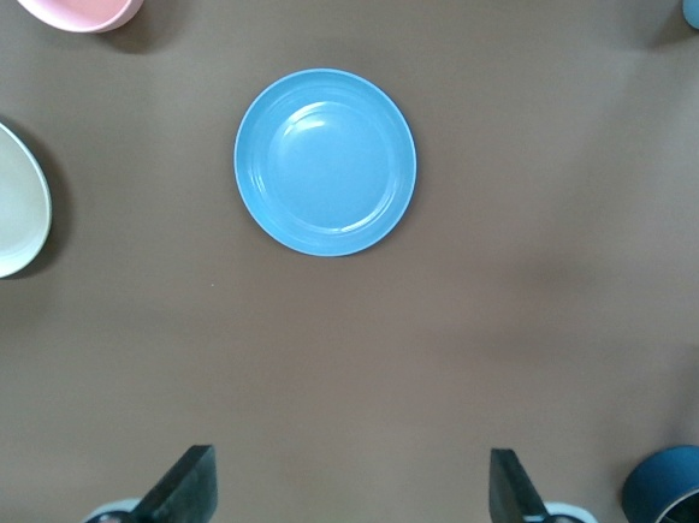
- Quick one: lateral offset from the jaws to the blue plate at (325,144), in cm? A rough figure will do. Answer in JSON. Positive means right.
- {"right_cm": -6}
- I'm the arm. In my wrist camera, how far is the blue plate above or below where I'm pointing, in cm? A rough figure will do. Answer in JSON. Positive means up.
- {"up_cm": 18}
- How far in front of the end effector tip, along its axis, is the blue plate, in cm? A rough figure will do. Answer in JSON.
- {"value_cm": 38}
